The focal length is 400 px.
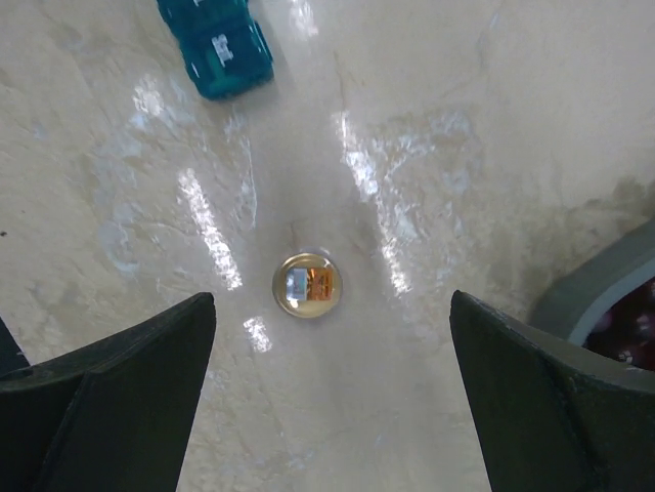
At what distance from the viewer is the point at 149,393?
9.6 centimetres

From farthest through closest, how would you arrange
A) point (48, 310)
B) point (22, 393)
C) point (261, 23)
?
point (48, 310)
point (261, 23)
point (22, 393)

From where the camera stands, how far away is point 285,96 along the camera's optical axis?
21.9cm

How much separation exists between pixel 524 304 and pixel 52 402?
0.25 m

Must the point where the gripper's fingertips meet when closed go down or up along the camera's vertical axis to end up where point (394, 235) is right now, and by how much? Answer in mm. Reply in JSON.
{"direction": "up", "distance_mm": 28}

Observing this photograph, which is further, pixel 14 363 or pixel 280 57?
pixel 14 363

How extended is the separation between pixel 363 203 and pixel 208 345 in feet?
0.41

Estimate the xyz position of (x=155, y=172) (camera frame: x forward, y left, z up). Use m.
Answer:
(0.222, 0.100, 0.044)

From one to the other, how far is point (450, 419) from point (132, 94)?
0.889 ft

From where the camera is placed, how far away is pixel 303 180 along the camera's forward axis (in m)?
0.23

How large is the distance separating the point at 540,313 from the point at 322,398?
0.14m

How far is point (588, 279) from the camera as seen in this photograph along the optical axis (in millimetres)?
217

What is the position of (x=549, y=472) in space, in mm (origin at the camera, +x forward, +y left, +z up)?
(81, -43, -45)

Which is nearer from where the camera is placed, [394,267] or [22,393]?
[22,393]

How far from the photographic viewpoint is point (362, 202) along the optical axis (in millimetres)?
232

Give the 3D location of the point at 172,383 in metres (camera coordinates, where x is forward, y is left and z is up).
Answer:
(0.109, 0.044, -0.036)

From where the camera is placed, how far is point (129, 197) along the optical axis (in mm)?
224

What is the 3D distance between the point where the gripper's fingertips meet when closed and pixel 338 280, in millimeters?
83

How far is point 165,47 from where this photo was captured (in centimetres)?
21.1

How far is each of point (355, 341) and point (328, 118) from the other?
13.2cm

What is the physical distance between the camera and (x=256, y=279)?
236 mm

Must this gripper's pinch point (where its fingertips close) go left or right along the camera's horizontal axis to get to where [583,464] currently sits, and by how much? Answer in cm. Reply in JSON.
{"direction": "right", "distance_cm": 4.5}

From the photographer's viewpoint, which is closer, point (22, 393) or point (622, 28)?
point (22, 393)

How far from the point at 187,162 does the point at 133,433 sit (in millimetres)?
165

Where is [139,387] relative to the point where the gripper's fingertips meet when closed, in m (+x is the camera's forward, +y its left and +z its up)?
(-0.058, 0.043, -0.013)

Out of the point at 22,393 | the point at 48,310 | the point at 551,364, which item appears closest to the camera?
the point at 22,393

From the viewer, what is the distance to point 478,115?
0.23m
